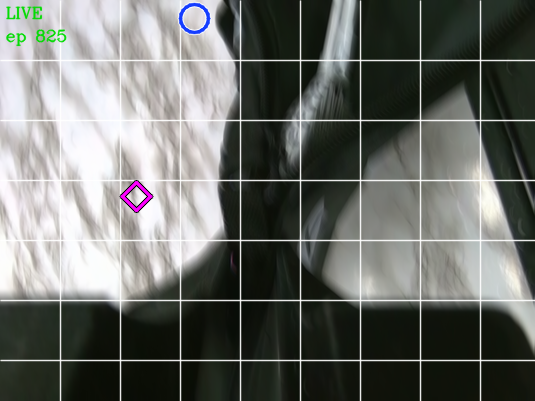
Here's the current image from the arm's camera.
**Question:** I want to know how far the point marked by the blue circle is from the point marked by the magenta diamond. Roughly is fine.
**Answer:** About 22 cm, straight-line.

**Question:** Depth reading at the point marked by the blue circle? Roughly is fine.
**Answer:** Roughly 37 cm.

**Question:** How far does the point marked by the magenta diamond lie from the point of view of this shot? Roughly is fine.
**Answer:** Roughly 41 cm from the viewpoint.

